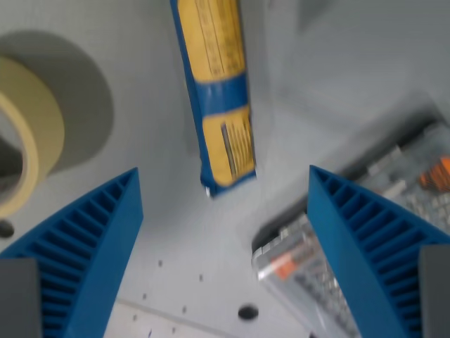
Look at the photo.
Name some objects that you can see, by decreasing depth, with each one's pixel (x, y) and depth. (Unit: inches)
- clear plastic case: [293, 265]; 12.9 in
- beige tape roll: [34, 113]; 10.1 in
- blue and yellow box: [209, 32]; 9.6 in

